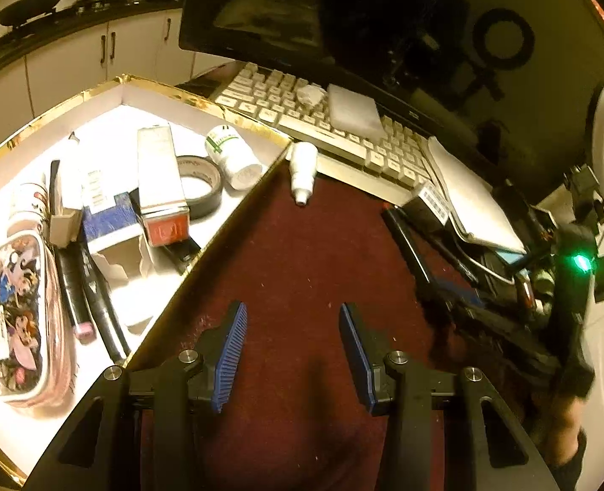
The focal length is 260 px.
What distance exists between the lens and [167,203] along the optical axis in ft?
0.42

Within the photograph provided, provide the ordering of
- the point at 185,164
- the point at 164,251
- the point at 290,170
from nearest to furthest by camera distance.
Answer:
the point at 164,251 < the point at 185,164 < the point at 290,170

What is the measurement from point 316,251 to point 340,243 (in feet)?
0.09

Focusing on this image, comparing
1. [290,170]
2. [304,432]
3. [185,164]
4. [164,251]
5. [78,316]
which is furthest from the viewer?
[290,170]

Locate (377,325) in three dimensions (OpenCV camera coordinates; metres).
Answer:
(0.059, 0.062, 0.190)

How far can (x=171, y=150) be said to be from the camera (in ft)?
0.50

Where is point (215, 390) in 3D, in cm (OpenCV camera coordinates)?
(-2.5, 4.2, 6.5)

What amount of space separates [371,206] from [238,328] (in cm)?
21.2

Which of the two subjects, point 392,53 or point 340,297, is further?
point 392,53

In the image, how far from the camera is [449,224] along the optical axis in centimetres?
27.5

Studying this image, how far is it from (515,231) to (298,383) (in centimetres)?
40.7

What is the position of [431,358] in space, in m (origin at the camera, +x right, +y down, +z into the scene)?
(0.112, 0.095, 0.188)

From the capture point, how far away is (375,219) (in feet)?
0.86

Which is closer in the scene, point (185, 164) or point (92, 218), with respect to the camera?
point (92, 218)

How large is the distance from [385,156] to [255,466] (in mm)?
327

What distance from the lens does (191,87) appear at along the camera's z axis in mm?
300

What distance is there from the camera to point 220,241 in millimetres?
178

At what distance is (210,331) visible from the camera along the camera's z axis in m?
0.09

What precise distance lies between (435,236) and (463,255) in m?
0.05

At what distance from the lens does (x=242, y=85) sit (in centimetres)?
27.1

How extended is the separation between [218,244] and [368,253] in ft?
0.43

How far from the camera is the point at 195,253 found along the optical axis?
15.1cm
